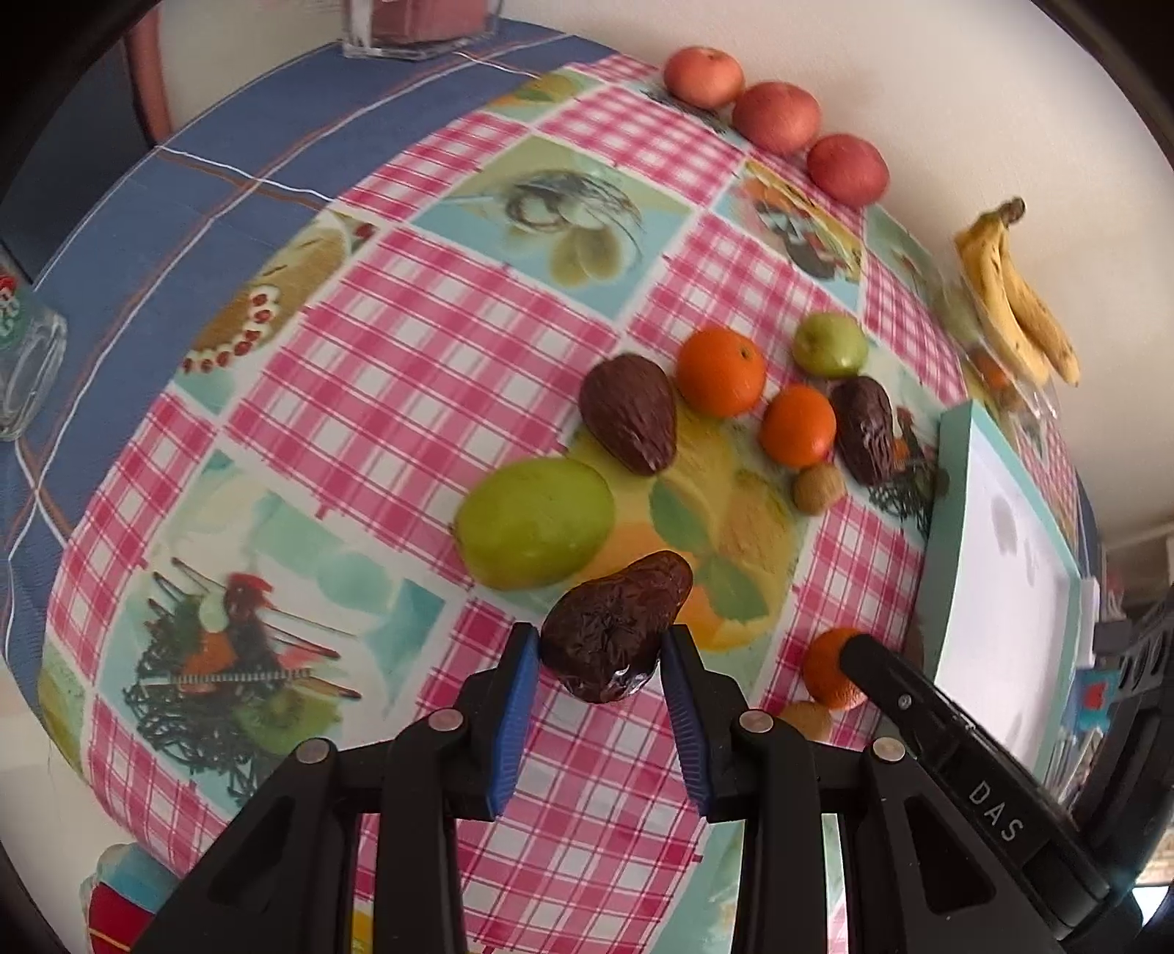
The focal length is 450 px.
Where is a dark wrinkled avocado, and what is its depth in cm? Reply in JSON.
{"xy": [616, 624], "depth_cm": 11.6}
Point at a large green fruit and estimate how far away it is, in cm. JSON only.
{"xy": [535, 531], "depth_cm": 12.3}
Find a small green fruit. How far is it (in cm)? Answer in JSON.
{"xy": [829, 343], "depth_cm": 18.1}
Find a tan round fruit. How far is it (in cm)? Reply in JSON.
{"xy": [819, 487], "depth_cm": 17.5}
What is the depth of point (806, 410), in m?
0.17
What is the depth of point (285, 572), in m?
0.13
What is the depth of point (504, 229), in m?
0.18
